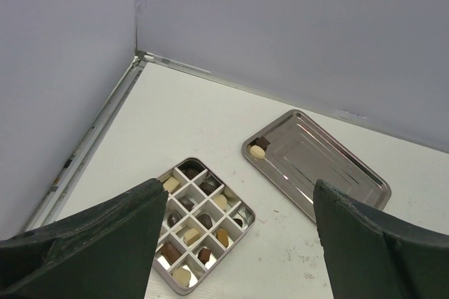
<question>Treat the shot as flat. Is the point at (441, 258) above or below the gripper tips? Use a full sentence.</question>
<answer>In the shot, the point at (441, 258) is below the gripper tips.</answer>
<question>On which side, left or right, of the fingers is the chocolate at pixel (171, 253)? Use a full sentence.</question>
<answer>Measured against the claw, the chocolate at pixel (171, 253) lies left.</answer>
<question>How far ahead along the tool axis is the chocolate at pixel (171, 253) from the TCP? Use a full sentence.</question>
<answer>Along where the gripper points, the separation between its tips and the chocolate at pixel (171, 253) is 6.5 centimetres.</answer>
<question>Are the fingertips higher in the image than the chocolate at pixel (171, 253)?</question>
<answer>Yes.</answer>
